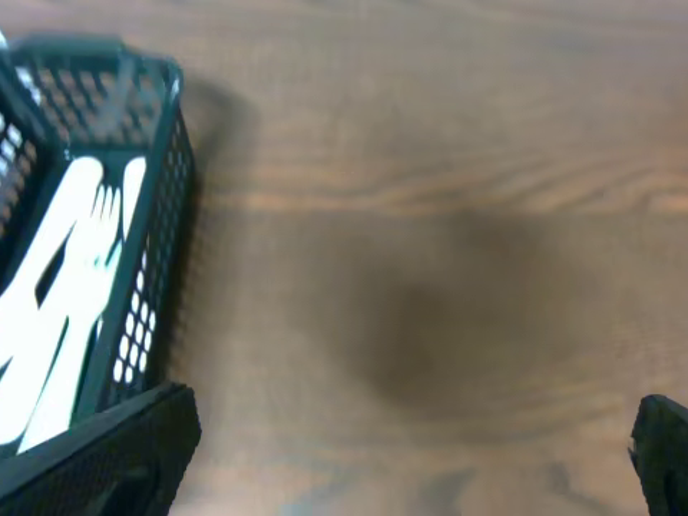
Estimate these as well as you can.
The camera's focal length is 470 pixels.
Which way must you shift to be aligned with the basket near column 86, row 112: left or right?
Left.
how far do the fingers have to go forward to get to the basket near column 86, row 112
That'd be 25.3 cm.
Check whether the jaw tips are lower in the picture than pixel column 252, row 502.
No.
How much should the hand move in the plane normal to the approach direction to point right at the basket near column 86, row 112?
You'd move 22.3 cm left and 3.0 cm up.
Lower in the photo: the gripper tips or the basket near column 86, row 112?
In the photo, the gripper tips appear lower than the basket near column 86, row 112.
